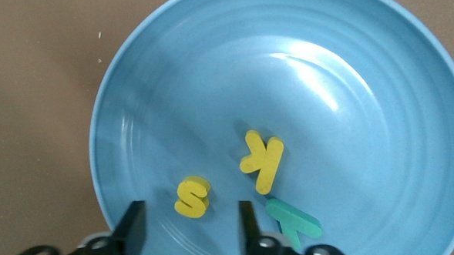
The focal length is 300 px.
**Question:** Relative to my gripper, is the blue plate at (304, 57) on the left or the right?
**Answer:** Right, that's it.

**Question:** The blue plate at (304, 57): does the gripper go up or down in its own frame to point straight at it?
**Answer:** Move the gripper up.

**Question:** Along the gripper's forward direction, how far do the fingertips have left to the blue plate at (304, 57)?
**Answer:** 6 mm from the fingertips.

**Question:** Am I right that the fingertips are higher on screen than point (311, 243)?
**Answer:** Yes.

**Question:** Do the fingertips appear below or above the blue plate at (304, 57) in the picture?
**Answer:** The fingertips appear below the blue plate at (304, 57) in the picture.

